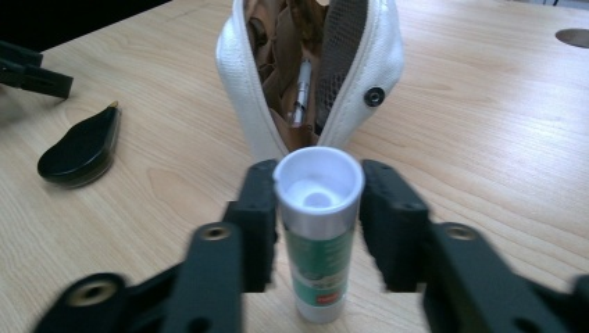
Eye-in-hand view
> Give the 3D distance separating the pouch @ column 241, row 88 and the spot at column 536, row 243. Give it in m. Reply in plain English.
Roughly 0.181 m in a straight line.
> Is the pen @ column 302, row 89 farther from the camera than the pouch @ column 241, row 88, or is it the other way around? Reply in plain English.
Probably the pen.
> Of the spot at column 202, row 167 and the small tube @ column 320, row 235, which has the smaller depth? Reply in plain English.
The small tube @ column 320, row 235 is closer to the camera.
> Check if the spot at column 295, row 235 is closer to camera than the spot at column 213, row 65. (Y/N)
Y
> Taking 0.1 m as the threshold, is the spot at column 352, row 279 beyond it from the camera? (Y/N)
Y
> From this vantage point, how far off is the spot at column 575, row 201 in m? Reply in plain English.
It's about 0.183 m away.
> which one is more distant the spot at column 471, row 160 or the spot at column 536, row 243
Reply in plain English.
The spot at column 471, row 160 is the farther one.
